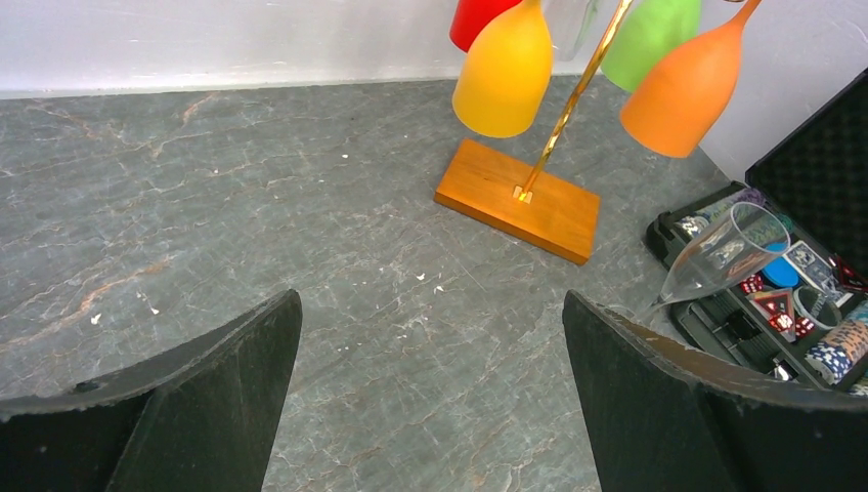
1. If I wanted my jaws lined up with the stem near x=616, y=21, how far would I slide sideways?
160 millimetres to the right
2. In the direction the gripper is pointing, how far off is the stem near x=616, y=21?
321 millimetres
